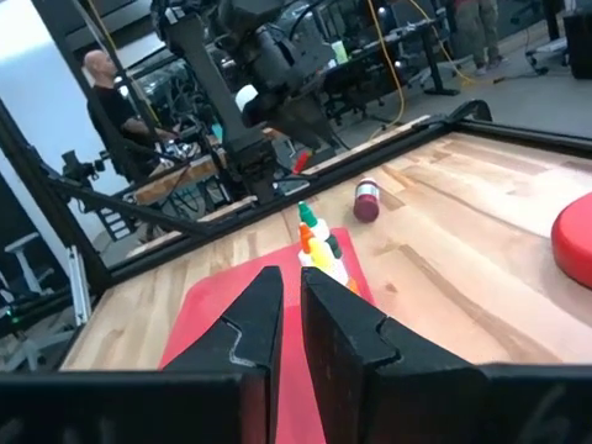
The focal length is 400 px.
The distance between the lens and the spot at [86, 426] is 3.5 centimeters.
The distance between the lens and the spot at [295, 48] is 48.6 centimeters.
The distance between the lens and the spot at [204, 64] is 67.4 centimeters.
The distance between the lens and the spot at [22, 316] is 76.2 centimeters.
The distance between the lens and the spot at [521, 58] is 459.0 centimeters.
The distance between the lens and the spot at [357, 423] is 6.9 centimeters.
